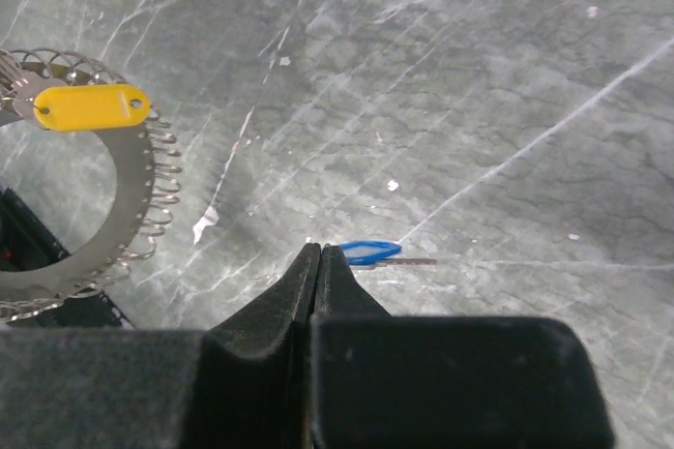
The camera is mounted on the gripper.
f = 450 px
the yellow-tagged key physical width:
0.020 m
the yellow-tagged key camera depth:
0.205 m
